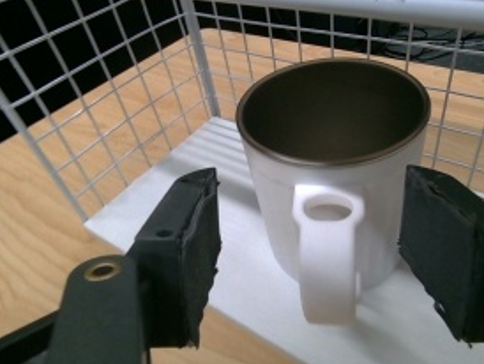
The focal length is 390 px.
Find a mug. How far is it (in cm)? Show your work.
Location: (332, 117)
Edge pixels: (319, 61), (379, 282)
Apparent size = √((379 - 319)² + (282 - 61)²) = 229 px
True size ≈ 12.4 cm
Depth = focal length · true size / apparent size = 390 · 12.4 / 229 = 21.1 cm
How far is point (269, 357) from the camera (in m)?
0.208
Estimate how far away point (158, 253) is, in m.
0.069
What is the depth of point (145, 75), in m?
0.492
